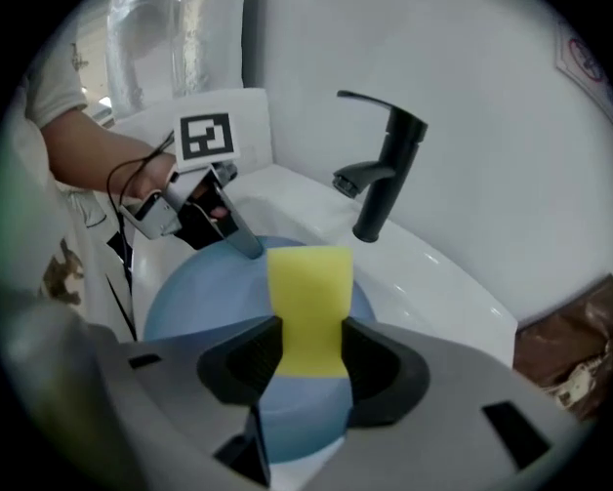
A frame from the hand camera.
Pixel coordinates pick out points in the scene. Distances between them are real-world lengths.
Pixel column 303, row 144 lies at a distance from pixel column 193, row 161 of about 295 mm.
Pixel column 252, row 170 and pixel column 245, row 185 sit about 86 mm from each other.
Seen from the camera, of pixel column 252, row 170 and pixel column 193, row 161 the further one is pixel column 252, row 170.
